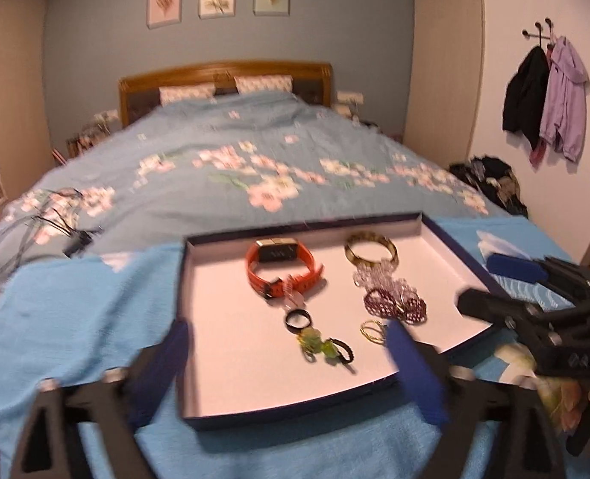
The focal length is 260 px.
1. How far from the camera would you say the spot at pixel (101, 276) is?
Roughly 22.9 centimeters.
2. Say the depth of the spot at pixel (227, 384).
Roughly 15.9 centimeters.
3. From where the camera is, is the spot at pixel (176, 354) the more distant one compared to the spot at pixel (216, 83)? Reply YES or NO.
NO.
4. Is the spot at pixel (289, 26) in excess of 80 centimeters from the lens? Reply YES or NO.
YES.
